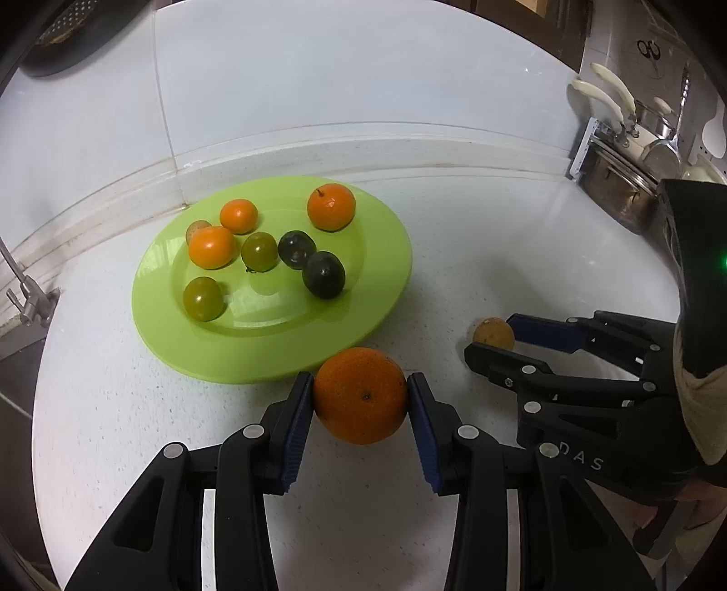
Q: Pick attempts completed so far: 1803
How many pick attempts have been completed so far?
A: 1803 pick attempts
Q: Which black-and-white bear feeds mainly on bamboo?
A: The giant panda
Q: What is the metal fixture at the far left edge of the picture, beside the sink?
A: A faucet
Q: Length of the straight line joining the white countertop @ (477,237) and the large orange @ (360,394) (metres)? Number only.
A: 0.214
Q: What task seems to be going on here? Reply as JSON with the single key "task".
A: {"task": "moving small round fruits between the plate and the counter with grippers"}
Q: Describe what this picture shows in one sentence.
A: Two black grippers each hold a round fruit over a white kitchen counter, next to a green plate with several small orange, green and dark fruits on it.
